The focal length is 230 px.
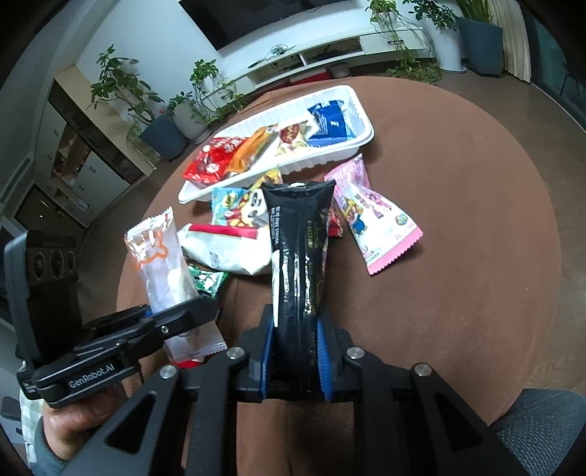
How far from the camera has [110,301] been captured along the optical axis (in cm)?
134.7

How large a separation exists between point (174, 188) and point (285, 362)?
449mm

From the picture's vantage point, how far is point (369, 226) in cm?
15.9

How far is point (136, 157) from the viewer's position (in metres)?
2.084

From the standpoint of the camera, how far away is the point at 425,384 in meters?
0.055

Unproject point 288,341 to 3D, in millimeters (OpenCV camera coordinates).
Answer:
(-3, 40, 96)

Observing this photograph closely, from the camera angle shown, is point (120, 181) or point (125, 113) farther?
point (120, 181)

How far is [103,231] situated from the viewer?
2343 mm

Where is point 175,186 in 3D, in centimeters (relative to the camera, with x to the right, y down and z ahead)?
(-25.1, -14.0, 41.3)

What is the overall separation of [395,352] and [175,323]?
133mm

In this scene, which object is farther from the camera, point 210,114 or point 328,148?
point 210,114

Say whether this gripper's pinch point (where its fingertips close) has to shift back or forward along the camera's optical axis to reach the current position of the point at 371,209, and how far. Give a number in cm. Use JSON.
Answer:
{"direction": "forward", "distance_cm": 3.2}

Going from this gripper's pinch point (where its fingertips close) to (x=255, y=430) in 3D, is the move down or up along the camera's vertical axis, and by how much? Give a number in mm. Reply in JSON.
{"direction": "down", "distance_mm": 90}

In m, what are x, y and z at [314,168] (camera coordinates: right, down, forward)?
(0.023, -0.097, 0.243)

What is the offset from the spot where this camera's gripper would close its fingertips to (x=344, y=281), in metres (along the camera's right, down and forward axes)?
(0.037, -0.015, 0.036)

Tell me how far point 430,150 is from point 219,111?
2.070 m

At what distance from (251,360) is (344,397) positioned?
1.40 inches

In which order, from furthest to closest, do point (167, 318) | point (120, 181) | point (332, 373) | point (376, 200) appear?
1. point (120, 181)
2. point (376, 200)
3. point (167, 318)
4. point (332, 373)

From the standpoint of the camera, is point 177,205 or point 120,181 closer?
point 177,205

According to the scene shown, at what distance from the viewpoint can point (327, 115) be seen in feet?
0.796

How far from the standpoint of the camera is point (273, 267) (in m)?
0.107

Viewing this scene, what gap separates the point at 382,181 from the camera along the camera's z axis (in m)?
0.196

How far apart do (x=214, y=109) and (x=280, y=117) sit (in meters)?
1.850

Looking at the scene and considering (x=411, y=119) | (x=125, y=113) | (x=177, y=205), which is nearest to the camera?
(x=411, y=119)

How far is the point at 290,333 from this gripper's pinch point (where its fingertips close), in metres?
0.033

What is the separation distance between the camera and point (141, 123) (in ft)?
5.622

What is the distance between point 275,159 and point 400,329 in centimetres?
24.6
